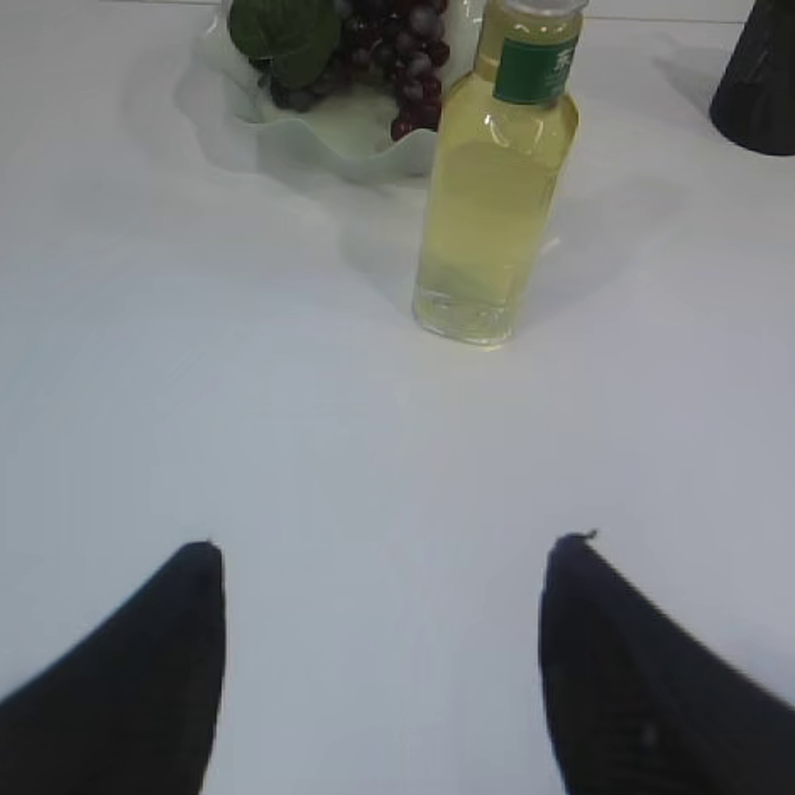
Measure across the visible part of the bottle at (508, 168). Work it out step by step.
Actual span: about 5.5 cm
Endpoints: (436, 153), (557, 178)
Span in the image = sqrt((557 - 436)^2 + (178 - 153)^2) = 124 px
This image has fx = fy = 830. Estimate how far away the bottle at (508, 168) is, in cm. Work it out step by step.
Depth = focal length * actual span / span in the image = 830 * 5.5 / 124 = 36.8 cm
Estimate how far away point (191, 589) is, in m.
0.101
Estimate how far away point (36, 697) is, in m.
0.078
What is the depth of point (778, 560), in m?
0.391
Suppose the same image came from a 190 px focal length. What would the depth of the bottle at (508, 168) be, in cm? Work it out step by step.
Depth = focal length * actual span / span in the image = 190 * 5.5 / 124 = 8.4 cm
